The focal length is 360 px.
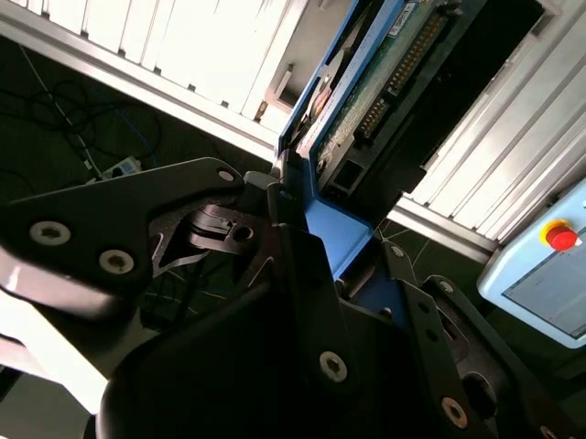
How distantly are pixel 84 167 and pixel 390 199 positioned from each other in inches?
58.39

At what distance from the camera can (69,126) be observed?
1.281 meters

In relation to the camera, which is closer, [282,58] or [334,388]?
[334,388]

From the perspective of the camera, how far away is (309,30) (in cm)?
36.1

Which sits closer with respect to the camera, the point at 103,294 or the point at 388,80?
the point at 103,294

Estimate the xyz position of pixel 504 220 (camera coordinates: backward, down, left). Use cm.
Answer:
(-47.2, 0.4, -28.0)

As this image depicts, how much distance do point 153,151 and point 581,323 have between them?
1.287 m

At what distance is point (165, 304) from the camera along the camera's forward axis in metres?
1.610

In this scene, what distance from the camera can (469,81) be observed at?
101 mm

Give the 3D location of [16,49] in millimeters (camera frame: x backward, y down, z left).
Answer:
(-1165, -546, 896)

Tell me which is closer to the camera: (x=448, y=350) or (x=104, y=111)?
(x=448, y=350)

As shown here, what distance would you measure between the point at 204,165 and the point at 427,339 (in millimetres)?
77

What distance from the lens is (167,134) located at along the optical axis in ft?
4.228

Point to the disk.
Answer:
(389, 69)

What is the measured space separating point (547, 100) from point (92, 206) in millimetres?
471

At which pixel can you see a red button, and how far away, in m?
[558, 238], 0.421 m

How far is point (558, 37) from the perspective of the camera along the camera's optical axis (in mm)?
364

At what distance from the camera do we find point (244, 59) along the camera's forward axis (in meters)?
0.383

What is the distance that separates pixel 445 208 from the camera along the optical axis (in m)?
0.465
